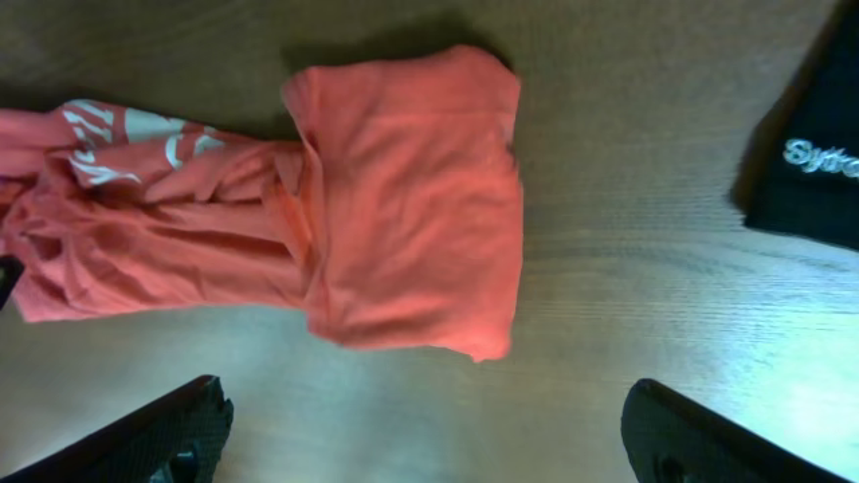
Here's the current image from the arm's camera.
the white logo at pixel (830, 161) up/down offset (gripper frame) (inches) = up by 1.1
left or right the white logo at pixel (830, 161) = right
depth reading for the white logo at pixel (830, 161) (inches) = 6.9
